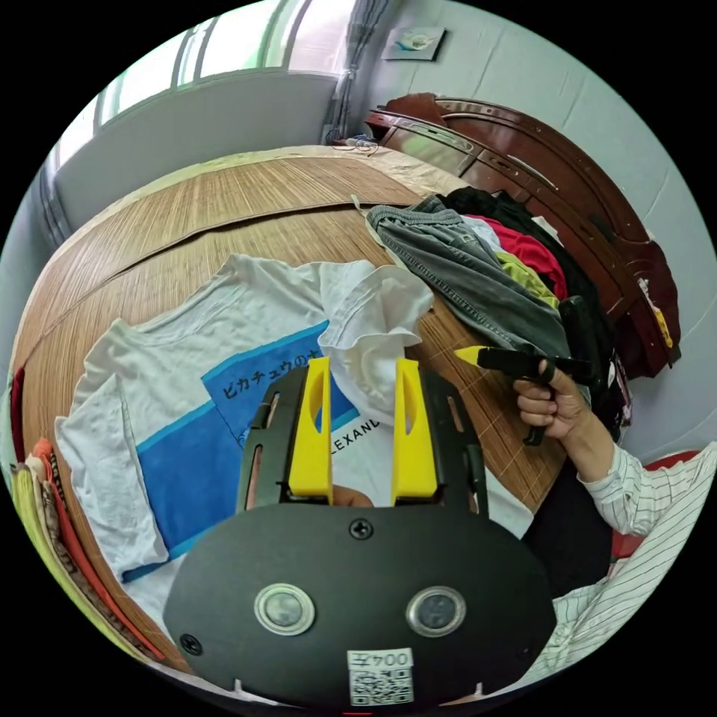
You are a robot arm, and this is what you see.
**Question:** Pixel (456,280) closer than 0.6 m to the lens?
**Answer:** Yes.

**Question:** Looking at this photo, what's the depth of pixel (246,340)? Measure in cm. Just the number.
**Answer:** 36.1

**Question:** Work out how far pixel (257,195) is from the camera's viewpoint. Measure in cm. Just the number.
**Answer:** 60.0

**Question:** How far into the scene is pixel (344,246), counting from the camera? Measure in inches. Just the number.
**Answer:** 21.1

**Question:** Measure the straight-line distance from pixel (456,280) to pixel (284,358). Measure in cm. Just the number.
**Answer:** 42.7

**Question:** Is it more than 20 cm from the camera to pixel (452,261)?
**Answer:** Yes.

